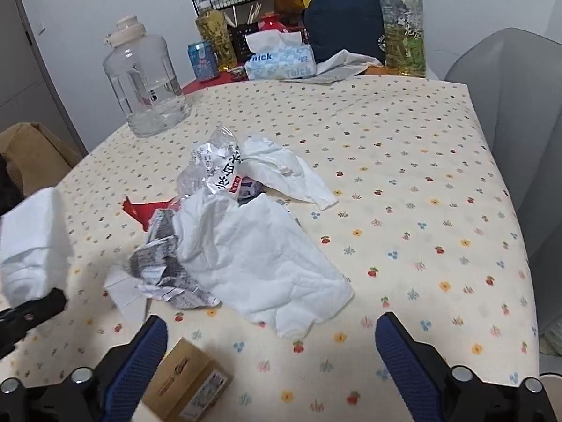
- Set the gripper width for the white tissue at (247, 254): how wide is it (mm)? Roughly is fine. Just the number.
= 67
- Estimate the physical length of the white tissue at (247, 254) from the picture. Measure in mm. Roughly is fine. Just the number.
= 108
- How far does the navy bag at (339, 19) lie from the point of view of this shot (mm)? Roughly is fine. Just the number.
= 480
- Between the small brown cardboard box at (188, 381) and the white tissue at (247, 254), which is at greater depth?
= white tissue
